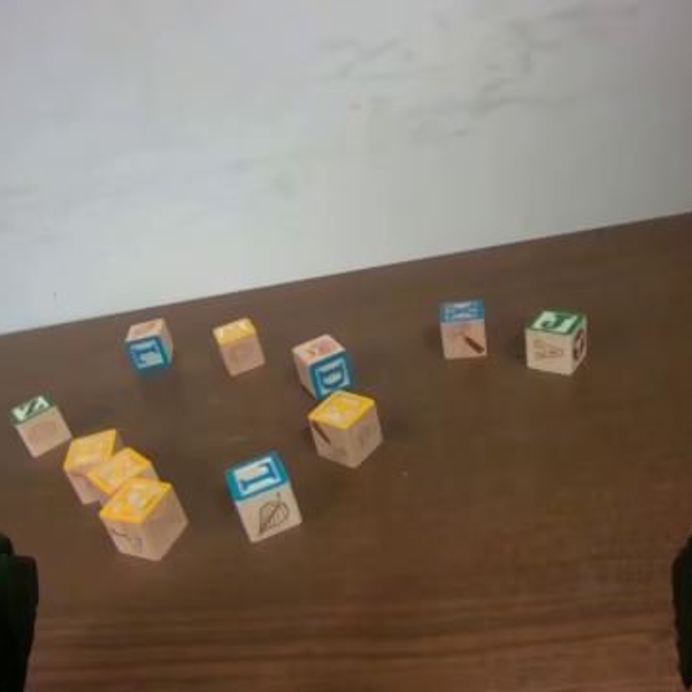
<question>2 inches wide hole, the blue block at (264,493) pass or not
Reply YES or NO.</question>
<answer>YES</answer>
